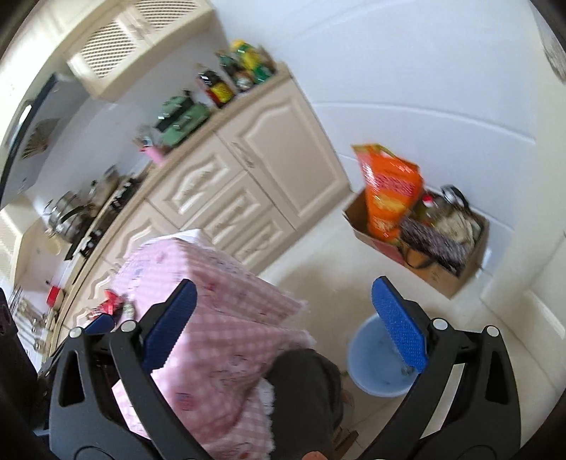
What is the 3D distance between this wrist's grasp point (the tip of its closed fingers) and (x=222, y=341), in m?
0.195

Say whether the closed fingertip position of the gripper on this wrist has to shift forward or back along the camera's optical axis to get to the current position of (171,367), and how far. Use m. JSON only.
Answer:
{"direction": "forward", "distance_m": 0.056}

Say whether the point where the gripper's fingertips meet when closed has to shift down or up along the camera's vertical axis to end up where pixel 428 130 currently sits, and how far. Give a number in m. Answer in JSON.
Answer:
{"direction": "up", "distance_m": 0.280}

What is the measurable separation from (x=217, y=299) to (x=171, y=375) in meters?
0.150

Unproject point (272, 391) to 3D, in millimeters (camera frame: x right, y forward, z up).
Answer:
(-22, 297, -307)

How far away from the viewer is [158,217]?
84.4cm

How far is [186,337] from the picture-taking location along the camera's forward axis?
213 mm

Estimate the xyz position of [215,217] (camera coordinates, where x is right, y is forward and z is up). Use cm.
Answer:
(-31.4, 96.5, 0.3)

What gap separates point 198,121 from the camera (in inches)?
34.08

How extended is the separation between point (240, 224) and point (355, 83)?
2.564ft

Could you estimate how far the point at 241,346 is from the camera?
0.279m

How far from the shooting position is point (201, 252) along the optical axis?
1.304ft

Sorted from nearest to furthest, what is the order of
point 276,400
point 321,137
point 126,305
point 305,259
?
point 276,400 → point 126,305 → point 321,137 → point 305,259

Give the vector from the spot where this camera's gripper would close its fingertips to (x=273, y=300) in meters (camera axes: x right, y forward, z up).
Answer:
(-0.024, 0.315, -0.140)

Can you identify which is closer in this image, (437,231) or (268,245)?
(437,231)

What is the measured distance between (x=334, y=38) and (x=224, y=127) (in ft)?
1.802

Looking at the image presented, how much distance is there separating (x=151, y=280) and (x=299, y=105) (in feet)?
2.922

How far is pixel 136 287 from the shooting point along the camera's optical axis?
380 mm

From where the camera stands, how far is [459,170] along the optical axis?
1.511 ft

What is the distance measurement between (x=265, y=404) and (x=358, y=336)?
0.343 metres

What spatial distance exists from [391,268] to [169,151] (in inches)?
49.11

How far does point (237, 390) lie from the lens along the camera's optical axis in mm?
247

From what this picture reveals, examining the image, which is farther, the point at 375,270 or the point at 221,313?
the point at 375,270

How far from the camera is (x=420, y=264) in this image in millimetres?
507

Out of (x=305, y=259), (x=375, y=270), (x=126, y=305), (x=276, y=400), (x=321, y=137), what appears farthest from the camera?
(x=305, y=259)

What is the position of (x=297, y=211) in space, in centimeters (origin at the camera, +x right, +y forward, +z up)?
(6.8, 114.7, 3.7)

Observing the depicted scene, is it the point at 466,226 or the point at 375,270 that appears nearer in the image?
the point at 466,226
